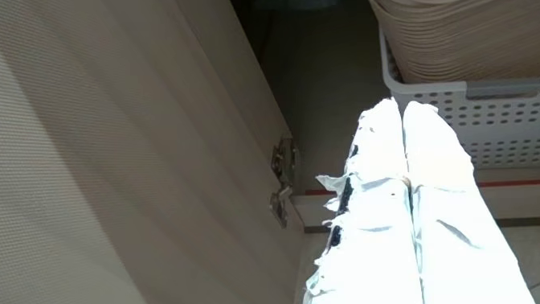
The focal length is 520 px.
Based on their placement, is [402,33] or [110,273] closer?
[110,273]

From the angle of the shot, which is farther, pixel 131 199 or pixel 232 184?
pixel 232 184

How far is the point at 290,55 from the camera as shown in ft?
3.046

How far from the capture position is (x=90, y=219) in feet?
1.124

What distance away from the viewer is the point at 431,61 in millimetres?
549

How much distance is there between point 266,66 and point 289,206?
12.86 inches

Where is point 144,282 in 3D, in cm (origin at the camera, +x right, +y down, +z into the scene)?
(-8.9, 9.4, 39.4)

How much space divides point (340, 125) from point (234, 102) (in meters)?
0.298

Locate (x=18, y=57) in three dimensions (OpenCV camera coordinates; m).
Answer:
(-0.128, -0.049, 0.293)

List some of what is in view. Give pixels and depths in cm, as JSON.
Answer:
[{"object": "white perforated basket", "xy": [509, 117], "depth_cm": 57.9}]

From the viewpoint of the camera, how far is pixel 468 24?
49.7cm

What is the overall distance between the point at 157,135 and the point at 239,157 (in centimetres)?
14.5

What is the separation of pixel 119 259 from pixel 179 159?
98mm

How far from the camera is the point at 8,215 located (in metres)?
0.291

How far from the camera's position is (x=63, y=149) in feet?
1.060

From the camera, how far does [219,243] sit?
19.76 inches

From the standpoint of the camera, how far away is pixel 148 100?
39.5 cm

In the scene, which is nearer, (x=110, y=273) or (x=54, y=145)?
(x=54, y=145)
